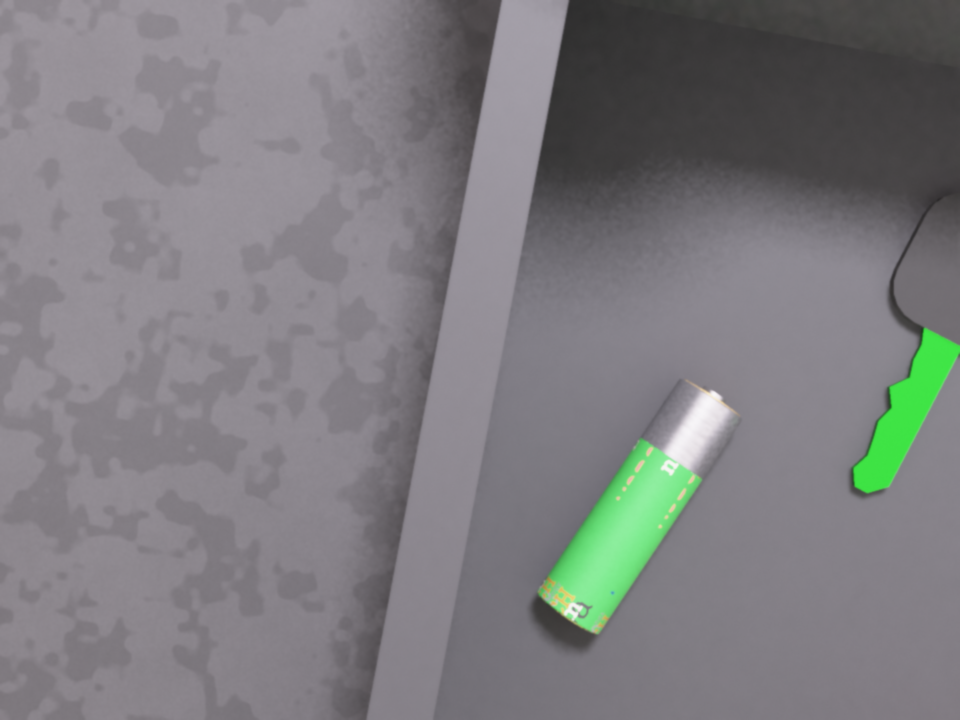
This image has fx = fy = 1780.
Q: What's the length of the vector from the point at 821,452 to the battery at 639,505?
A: Just about 4.1cm.
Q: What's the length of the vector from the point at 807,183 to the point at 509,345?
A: Just about 6.6cm.
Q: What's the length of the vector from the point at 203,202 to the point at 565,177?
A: Just about 7.1cm.
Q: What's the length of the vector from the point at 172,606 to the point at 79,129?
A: Just about 9.6cm.
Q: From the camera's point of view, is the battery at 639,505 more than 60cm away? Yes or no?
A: no
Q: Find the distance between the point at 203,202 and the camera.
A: It's 35.2cm away.
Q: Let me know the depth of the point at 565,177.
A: 34.8cm, roughly.
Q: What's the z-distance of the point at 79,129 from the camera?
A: It's about 35.2cm away.
